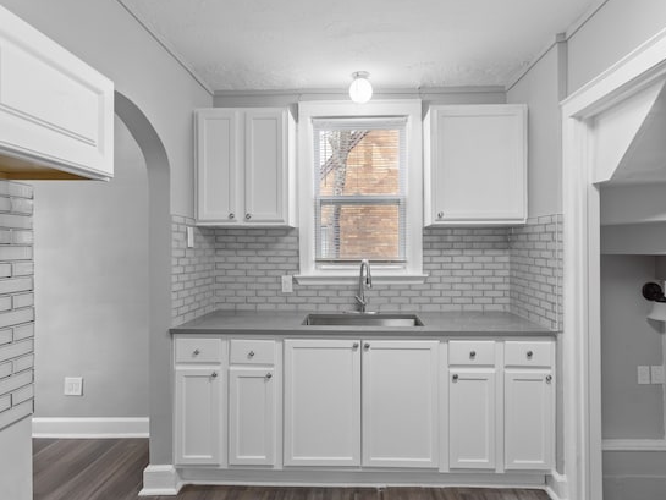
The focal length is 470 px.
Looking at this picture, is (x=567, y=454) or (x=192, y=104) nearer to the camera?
(x=567, y=454)

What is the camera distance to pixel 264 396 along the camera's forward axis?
2.76 meters

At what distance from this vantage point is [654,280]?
267 cm

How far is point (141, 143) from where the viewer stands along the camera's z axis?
2754mm

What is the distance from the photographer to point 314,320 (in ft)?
11.0

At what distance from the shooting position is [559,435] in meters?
2.60

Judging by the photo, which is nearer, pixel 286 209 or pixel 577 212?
pixel 577 212

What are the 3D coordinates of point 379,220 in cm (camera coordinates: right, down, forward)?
(35, -22, 350)

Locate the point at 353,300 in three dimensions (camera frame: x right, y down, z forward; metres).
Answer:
(0.16, 0.37, 3.46)

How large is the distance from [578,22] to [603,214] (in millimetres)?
1058

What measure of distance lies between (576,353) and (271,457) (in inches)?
71.7

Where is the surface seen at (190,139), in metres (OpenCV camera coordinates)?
(-0.95, -0.73, 3.14)

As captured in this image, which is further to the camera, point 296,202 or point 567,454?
point 296,202

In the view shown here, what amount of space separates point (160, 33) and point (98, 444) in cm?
282

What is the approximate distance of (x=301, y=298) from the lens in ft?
11.5

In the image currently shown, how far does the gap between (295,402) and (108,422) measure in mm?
1696

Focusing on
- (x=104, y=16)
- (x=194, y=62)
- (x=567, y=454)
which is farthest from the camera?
(x=194, y=62)

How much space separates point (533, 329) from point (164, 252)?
2219 millimetres

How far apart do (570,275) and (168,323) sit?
231 cm

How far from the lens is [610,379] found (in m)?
2.70

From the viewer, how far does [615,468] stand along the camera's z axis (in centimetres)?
268

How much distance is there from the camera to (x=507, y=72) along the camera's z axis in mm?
3106

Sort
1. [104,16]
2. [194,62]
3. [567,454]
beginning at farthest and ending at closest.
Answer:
[194,62] → [567,454] → [104,16]
